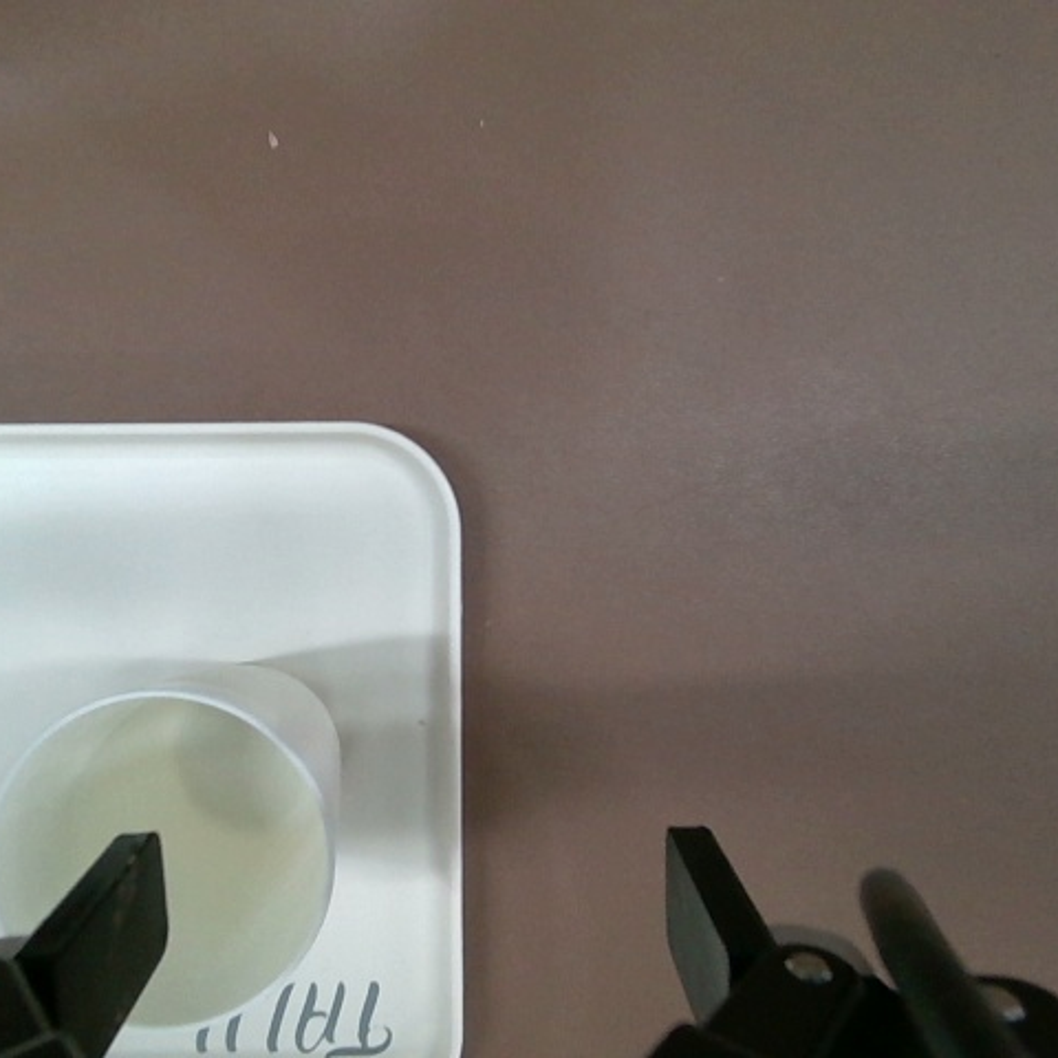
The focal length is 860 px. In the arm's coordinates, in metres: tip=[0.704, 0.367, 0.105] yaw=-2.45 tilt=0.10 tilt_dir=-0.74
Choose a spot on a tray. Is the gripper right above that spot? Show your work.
Tray: pixel (93, 552)
Where the gripper would land: (437, 715)
Offset right in the image ≈ -0.108 m
Offset up in the image ≈ 0.053 m
Image right, in the arm's axes = (cos(yaw), sin(yaw)) = (cos(-2.45), sin(-2.45)) = (-0.770, -0.638)
Image up, in the arm's axes = (-sin(yaw), cos(yaw)) = (0.638, -0.770)
Move = offset right × image right + offset up × image up = -0.108 × (-0.770, -0.638) + 0.053 × (0.638, -0.770) = (0.117, 0.028) m
Goal = tip + move = (0.704, 0.367) + (0.117, 0.028) = (0.821, 0.395) m
Distance to move = √(0.117² + 0.028²) = 0.120 m
Lined up (within 0.02 m)? 0.120 ≥ 0.02, so no
